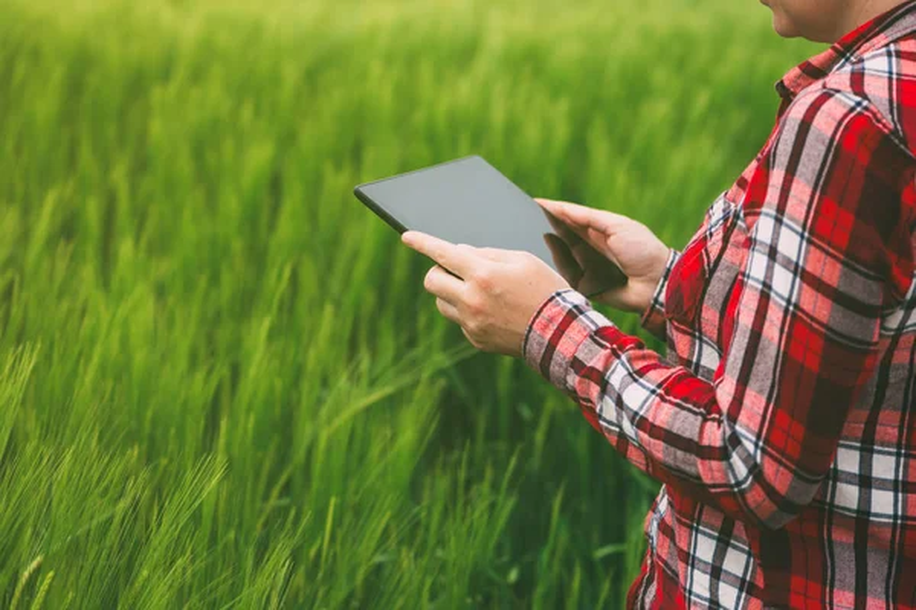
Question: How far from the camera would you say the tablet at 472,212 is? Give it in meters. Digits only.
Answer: 1.407

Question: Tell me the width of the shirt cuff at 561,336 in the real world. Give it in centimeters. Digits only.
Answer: 7.0

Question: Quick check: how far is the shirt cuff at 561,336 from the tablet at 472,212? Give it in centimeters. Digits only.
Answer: 28.7

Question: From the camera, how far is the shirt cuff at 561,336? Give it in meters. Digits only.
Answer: 1.150

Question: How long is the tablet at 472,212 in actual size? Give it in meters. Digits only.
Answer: 0.262

